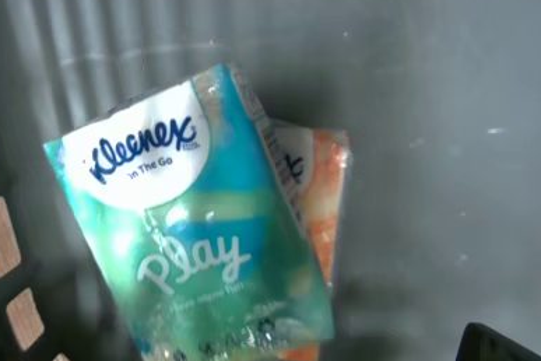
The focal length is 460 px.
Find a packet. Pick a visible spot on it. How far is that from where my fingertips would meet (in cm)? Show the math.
Where the fingertips would meet: pixel (227, 349), depth: about 9.5 cm
Packet: pixel (176, 179), depth: about 10.9 cm
Forward = object depth - fingertip depth = 10.9 - 9.5 = 1.4 cm
Right of the fingertips: about -1.2 cm
Down from the fingertips: about -3.6 cm
Total distance = sqrt(forward^2 + right^2 + down^2) = sqrt(1.4^2 + (-1.2)^2 + (-3.6)^2) = 4.0 cm
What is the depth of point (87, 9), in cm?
14.5
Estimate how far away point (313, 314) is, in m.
0.118
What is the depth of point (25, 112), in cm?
15.4
